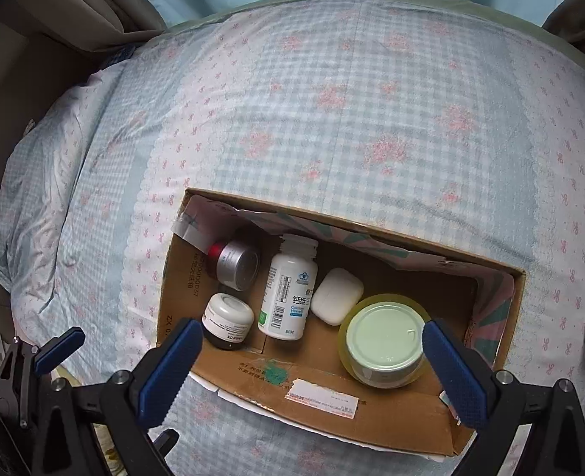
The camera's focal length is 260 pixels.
The spot at pixel x=286, y=369 and the spot at pixel x=304, y=160: which is further from the camera? Answer: the spot at pixel x=304, y=160
How far would I have to move to get from the spot at pixel x=464, y=185 to the spot at pixel x=494, y=151 in a straight line in inches? Answer: 2.7 inches
The spot at pixel x=400, y=272 is less than 7 inches from camera, true? Return a boolean. Answer: false
So how far away from us is the spot at pixel x=428, y=282 in this picture in inches? Answer: 9.4 inches
